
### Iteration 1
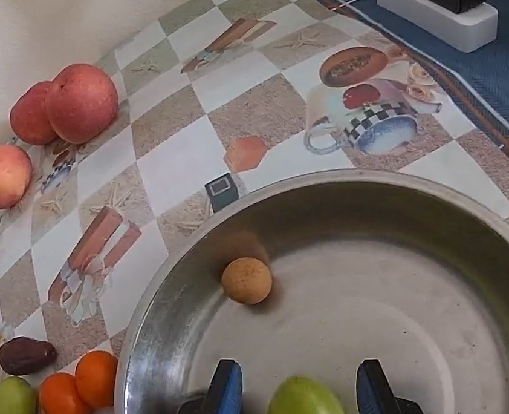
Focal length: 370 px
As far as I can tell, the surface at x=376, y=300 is 7.2 inches from the camera.
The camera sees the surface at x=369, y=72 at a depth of 9.9 inches.
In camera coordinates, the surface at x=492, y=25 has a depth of 9.3 inches.
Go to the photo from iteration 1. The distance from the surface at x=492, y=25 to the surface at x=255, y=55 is 8.1 inches.

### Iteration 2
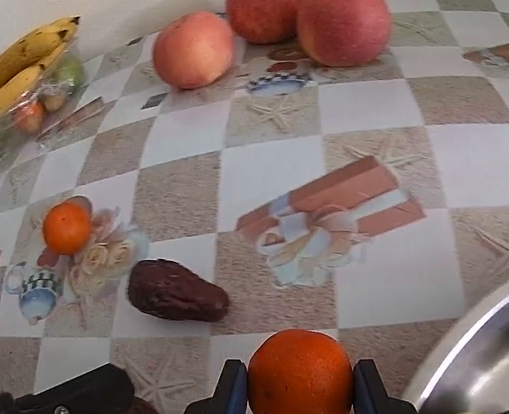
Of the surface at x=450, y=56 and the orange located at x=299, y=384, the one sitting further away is the surface at x=450, y=56.
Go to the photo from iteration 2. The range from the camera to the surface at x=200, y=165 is 9.9 inches.
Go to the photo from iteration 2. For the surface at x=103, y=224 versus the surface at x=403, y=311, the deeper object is the surface at x=103, y=224.
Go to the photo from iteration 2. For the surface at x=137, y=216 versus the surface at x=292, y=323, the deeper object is the surface at x=137, y=216.
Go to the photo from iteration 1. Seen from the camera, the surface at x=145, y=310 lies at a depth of 7.6 inches.
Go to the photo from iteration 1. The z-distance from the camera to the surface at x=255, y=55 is 12.3 inches.
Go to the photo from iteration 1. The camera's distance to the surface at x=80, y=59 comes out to 17.3 inches.
